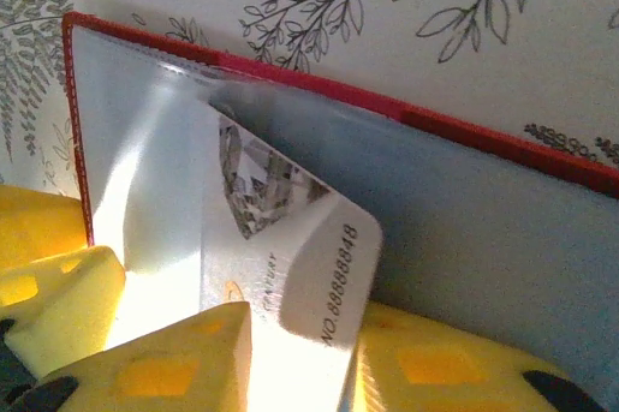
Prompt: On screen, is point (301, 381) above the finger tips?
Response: No.

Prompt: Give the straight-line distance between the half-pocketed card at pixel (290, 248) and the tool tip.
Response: The half-pocketed card at pixel (290, 248) is 0.018m away.

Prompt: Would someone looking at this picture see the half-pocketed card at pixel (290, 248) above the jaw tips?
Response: Yes.

